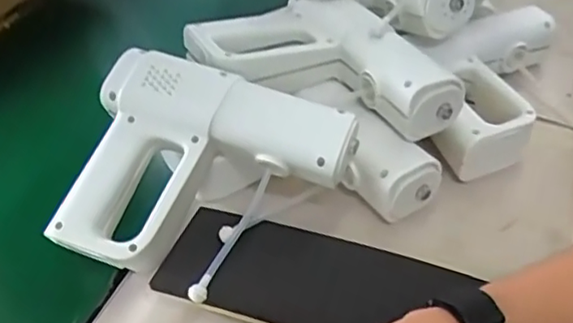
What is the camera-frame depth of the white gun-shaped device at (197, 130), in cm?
50.5
